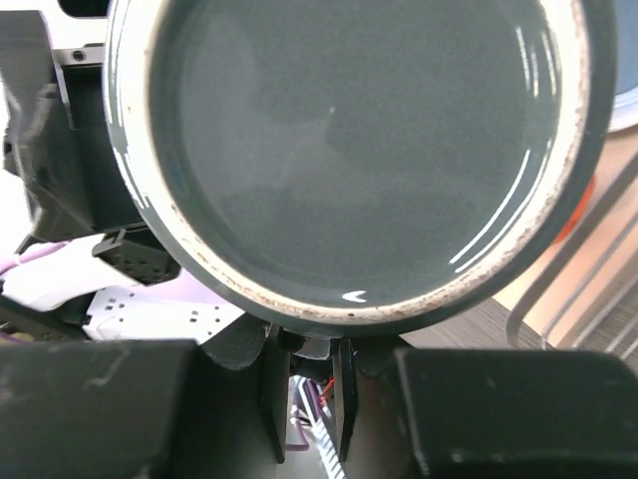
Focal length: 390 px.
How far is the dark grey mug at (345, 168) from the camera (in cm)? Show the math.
Real size ≈ 9.0 cm
Edges: (121, 168), (593, 168)
Size in the image = 593 − 121 = 472 px
Distance = focal length × real size ÷ size in the image = 390 × 9.0 ÷ 472 = 7.4 cm
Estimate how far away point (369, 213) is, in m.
0.078
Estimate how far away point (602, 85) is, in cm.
6.7
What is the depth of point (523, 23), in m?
0.068
